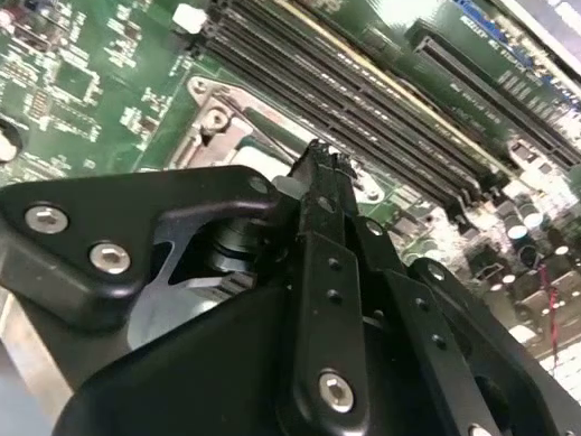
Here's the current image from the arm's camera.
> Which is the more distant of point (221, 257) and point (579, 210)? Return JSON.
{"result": "point (579, 210)"}
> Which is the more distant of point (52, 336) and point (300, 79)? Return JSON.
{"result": "point (300, 79)"}
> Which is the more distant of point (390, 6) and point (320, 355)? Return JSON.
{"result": "point (390, 6)"}
